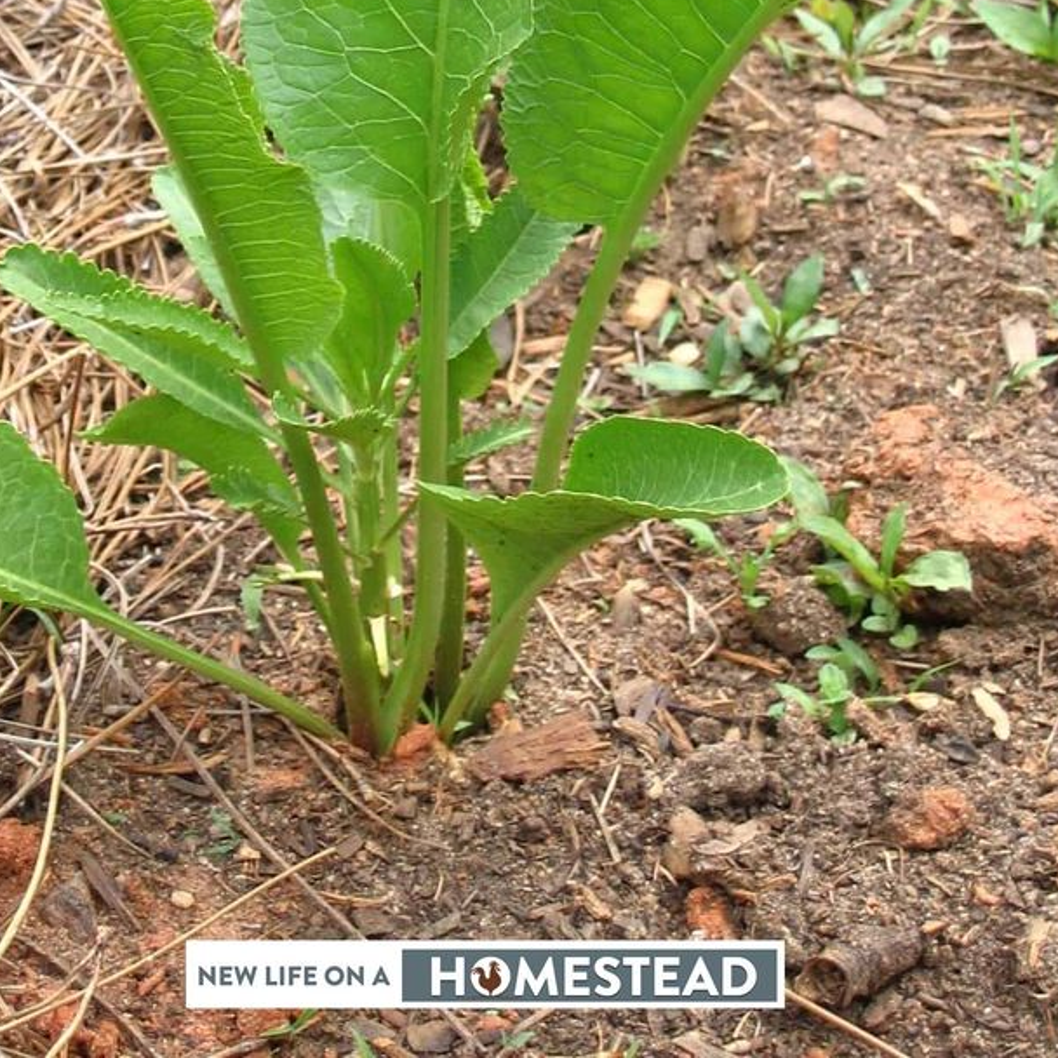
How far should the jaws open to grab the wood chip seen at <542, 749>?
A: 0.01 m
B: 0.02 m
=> B
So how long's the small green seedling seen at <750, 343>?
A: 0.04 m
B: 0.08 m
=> B
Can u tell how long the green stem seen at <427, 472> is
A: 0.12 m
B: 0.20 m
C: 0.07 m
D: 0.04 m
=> B
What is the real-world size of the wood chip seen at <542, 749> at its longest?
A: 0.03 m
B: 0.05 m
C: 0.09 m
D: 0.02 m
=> B
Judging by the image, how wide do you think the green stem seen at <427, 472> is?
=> 0.01 m
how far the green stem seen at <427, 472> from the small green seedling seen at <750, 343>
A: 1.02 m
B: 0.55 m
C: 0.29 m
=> C
